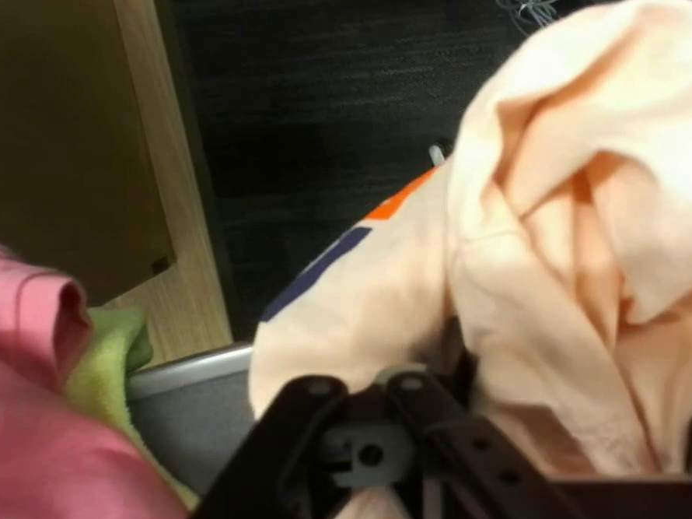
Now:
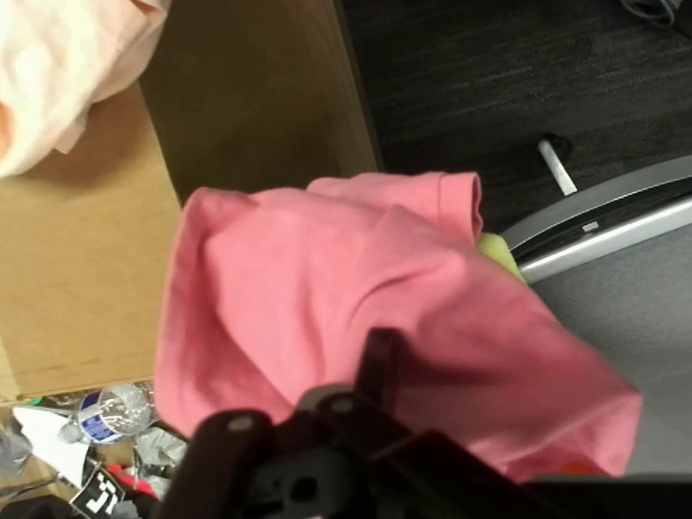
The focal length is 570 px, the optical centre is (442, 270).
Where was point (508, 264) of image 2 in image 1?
[109, 382]
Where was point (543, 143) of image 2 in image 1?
[433, 148]
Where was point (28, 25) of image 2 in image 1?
out of view
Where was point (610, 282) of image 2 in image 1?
[216, 411]
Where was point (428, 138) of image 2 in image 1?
[321, 125]
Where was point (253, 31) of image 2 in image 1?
[24, 15]
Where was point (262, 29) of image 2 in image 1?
[40, 13]
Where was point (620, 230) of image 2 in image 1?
[228, 359]
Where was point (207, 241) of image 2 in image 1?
out of view
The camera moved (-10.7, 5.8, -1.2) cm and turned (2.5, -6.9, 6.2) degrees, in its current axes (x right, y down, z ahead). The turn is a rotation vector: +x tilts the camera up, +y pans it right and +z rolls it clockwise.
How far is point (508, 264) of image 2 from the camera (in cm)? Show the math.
In image 1: (109, 382)
Lens distortion: small
Corrected for the turn = (109, 382) rotated by (-2.5, 6.9, -6.2) degrees = (207, 431)
Parallax in x = 207 - 508 = -301 px
Pixels from centre = 207 - 442 = -235 px
Depth = (focal length × move right - pixels from centre × move ahead) / parallax = (570 × (-10.7) - (-235) × (-1.2)) / (-301) = (-6099 - 282) / (-301) = -6381 / (-301) = 21.2 cm
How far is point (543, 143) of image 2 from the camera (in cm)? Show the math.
In image 1: (433, 148)
Lens distortion: small
Corrected for the turn = (433, 148) rotated by (-2.5, 6.9, -6.2) degrees = (490, 171)
Parallax in x = 490 - 543 = -53 px
Pixels from centre = 490 - 442 = 48 px
Depth = (focal length × move right - pixels from centre × move ahead) / parallax = (570 × (-10.7) - 48 × (-1.2)) / (-53) = (-6099 - (-57.6)) / (-53) = -6041.4 / (-53) = 114.0 cm
